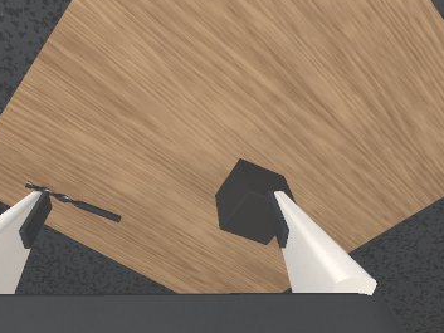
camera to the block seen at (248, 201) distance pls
roughly 24.1 centimeters
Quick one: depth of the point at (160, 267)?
roughly 34.2 centimeters
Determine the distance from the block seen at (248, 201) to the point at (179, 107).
roughly 8.7 centimeters
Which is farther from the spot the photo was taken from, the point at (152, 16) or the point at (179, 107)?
the point at (179, 107)
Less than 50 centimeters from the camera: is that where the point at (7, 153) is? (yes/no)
yes
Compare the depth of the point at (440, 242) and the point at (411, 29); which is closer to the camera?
the point at (411, 29)
